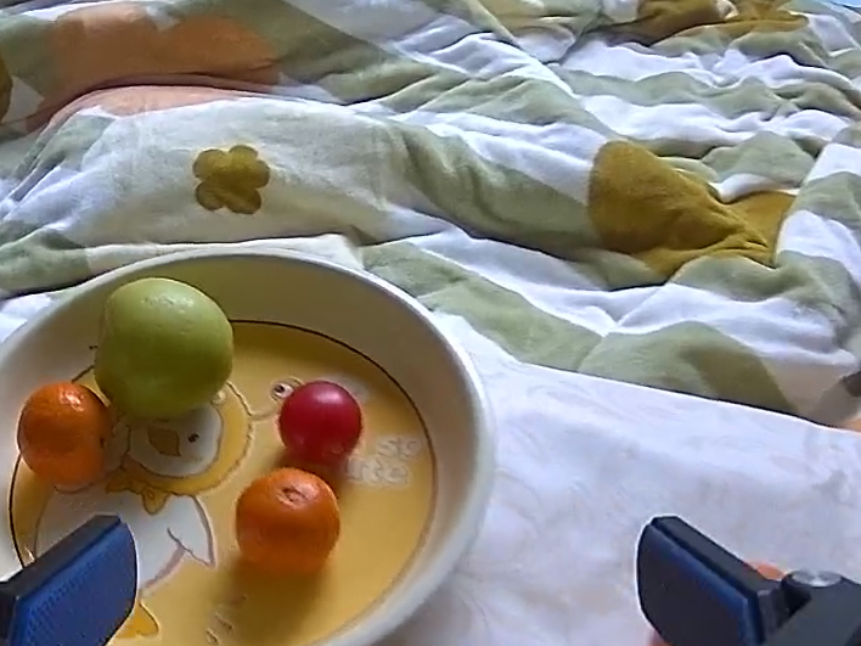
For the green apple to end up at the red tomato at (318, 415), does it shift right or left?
right

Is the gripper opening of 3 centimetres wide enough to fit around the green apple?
no

